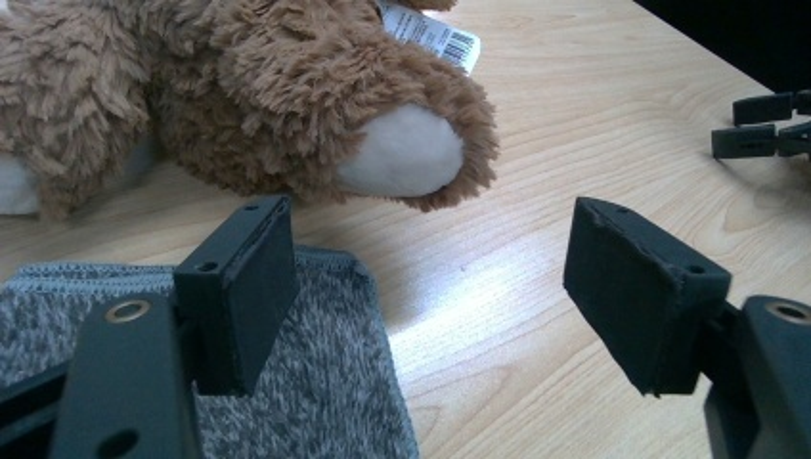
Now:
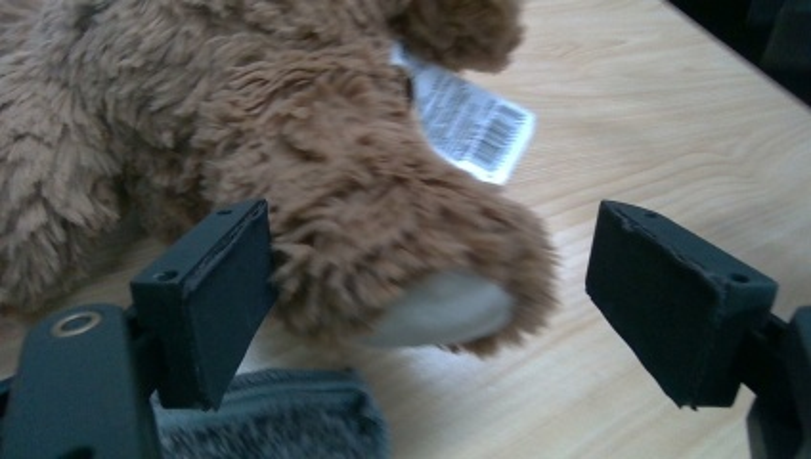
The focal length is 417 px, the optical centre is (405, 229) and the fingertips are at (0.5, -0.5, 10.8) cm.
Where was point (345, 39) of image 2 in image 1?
out of view
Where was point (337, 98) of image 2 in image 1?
[321, 2]
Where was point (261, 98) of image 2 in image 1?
[264, 3]
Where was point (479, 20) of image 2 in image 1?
out of view
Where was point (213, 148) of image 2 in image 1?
[228, 43]
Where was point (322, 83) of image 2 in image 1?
out of view
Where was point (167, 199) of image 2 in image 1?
[187, 104]
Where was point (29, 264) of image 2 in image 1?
[82, 147]
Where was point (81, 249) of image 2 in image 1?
[119, 142]
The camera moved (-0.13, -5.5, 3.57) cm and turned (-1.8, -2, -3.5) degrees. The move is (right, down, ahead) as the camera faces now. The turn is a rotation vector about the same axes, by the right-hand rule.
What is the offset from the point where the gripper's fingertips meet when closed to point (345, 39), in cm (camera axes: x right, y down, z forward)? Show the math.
Match in image 1: out of view, so can't triangulate
Depth ~ 13.4 cm
Right of the camera = (x - centre x) * depth / focal length = (345 - 405) * 13.4 / 417 = -1.9 cm
Down from the camera = (y - centre y) * depth / focal length = (39 - 229) * 13.4 / 417 = -6.1 cm
Offset = (right, down, depth) - fingertips = (-1.9, -6.1, 13.4) - (0.5, -0.5, 10.8) = (-2.4, -5.6, 2.6) cm
Between the fingers? no
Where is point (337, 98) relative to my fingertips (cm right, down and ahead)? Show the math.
Match in image 1: (321, 2)
Lens distortion: small
Without the rotation = (321, 2) rotated by (1.8, 2, 3.5) degrees = (349, -18)
Parallax in y = -18 - 98 = -116 px
Pixels from centre = -18 - 229 = -247 px
Depth = (focal length * move down - pixels from centre * move ahead) / parallax = (417 * (-5.5) - (-247) * 3.57) / (-116) = (-2293.5 - (-881.79)) / (-116) = -1411.71 / (-116) = 12.2 cm
Right of the camera = (x - centre x) * depth / focal length = (337 - 405) * 12.2 / 417 = -2.0 cm
Down from the camera = (y - centre y) * depth / focal length = (98 - 229) * 12.2 / 417 = -3.8 cm
Offset = (right, down, depth) - fingertips = (-2.0, -3.8, 12.2) - (0.5, -0.5, 10.8) = (-2.5, -3.3, 1.4) cm
Between the fingers? no
